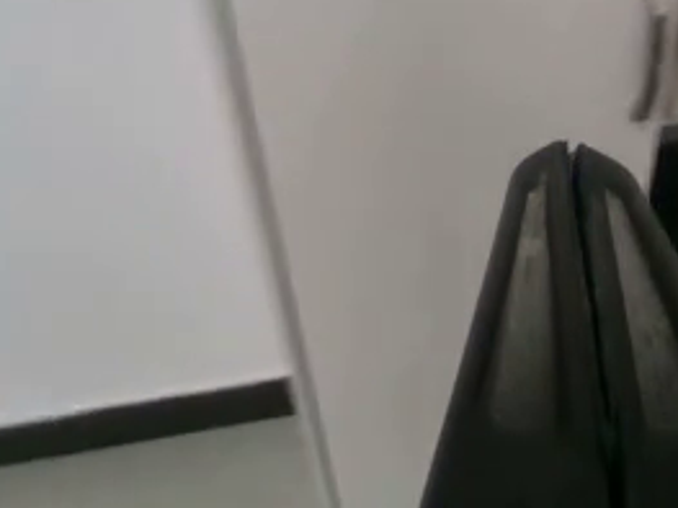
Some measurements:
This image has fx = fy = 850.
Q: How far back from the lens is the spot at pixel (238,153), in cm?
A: 50.1cm
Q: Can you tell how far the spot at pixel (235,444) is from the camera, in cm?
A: 123.5cm
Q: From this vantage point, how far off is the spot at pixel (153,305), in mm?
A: 1091mm
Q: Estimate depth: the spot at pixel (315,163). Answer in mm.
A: 531mm
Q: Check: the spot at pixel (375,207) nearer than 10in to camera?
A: no
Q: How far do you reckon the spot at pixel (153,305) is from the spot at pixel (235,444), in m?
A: 0.263m
